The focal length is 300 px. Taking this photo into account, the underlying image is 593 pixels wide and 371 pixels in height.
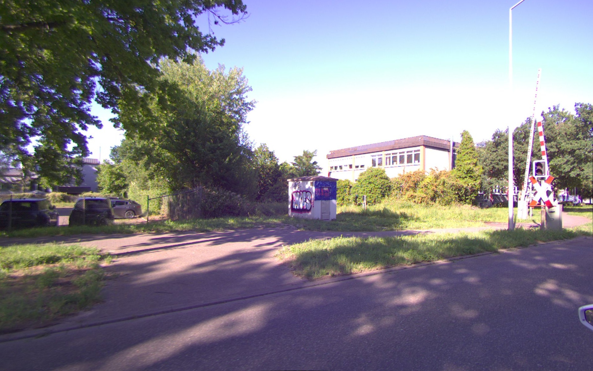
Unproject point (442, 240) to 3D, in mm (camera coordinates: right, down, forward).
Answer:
(4051, 1432, 8570)

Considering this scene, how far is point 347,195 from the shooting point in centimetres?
3595

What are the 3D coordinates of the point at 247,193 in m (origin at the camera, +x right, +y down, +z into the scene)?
(-3.69, 0.41, 21.76)

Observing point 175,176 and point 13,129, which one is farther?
point 175,176

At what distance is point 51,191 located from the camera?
156ft

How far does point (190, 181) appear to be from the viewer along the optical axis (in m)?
20.1

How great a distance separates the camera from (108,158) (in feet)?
174

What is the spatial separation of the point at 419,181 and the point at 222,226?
24625 millimetres

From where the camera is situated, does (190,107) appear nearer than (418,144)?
Yes

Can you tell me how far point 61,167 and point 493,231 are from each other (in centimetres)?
1687

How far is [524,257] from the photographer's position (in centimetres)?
732

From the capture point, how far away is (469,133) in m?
31.1

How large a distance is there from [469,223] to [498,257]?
29.7 feet

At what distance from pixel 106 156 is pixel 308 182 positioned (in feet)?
161

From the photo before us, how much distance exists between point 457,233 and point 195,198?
14595 millimetres

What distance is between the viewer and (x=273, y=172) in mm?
56246

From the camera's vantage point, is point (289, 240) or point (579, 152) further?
point (579, 152)

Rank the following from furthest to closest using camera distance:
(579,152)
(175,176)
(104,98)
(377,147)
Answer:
1. (377,147)
2. (579,152)
3. (175,176)
4. (104,98)

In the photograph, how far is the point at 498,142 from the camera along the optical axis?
113 ft

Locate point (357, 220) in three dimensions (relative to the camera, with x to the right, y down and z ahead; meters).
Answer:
(2.93, 1.56, 15.19)

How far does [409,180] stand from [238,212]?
2013 cm

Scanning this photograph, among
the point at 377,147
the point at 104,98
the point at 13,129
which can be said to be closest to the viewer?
the point at 104,98

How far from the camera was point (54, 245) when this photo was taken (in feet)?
24.1
